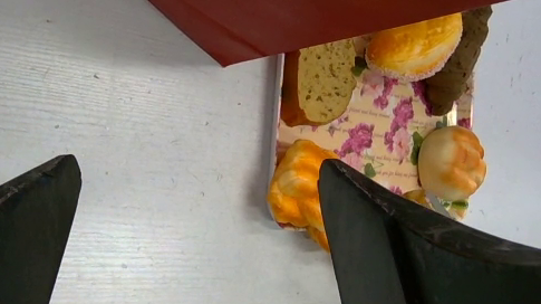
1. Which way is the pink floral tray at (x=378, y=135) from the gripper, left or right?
For the pink floral tray at (x=378, y=135), it's right.
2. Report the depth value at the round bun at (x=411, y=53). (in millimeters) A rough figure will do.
396 millimeters from the camera.
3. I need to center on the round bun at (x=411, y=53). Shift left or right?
The round bun at (x=411, y=53)? right.
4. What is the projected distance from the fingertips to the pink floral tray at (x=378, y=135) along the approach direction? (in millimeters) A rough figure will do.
About 190 millimeters along the axis.
